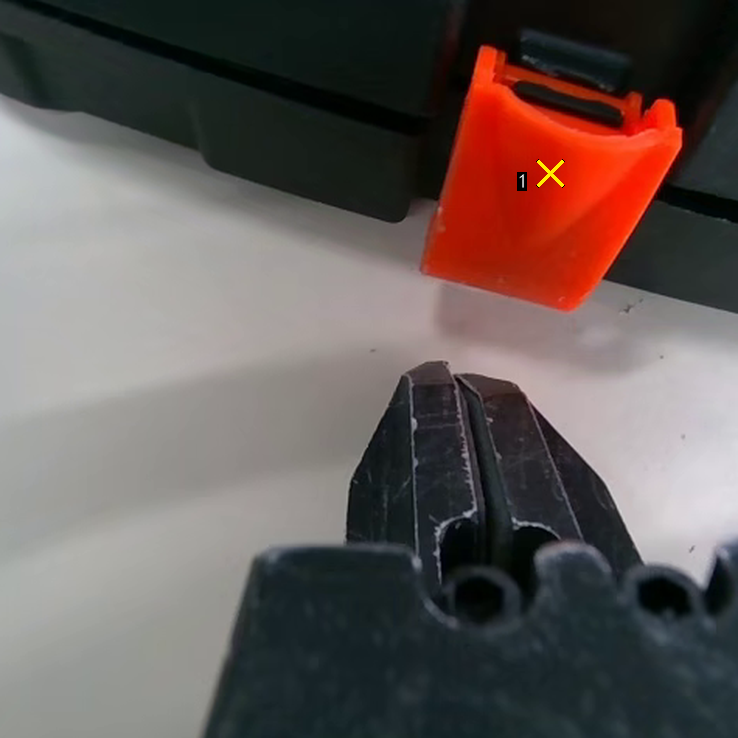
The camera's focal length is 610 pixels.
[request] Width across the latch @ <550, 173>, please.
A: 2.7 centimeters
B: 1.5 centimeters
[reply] A
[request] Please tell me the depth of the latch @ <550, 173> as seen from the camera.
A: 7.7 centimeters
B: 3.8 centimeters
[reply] A
